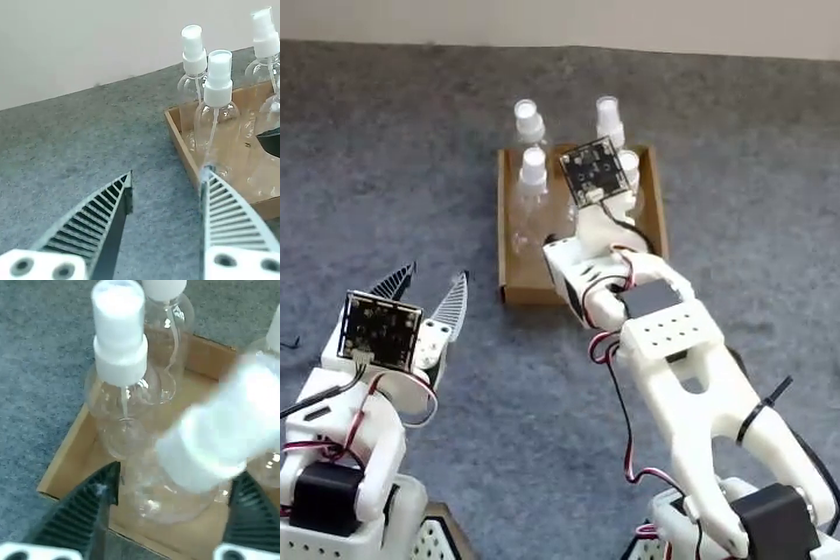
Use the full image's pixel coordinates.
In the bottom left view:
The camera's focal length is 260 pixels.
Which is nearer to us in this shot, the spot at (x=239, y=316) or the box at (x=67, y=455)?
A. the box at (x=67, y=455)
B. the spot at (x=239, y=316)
A.
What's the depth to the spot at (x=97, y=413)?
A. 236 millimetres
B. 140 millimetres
B.
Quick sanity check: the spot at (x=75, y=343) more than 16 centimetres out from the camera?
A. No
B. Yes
B.
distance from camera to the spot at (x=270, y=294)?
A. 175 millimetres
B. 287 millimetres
B.
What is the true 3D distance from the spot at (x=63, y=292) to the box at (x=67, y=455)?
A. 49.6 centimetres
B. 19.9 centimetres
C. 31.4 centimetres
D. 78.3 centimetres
B.
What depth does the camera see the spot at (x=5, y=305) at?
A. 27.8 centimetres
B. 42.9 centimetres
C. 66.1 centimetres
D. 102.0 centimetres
A.
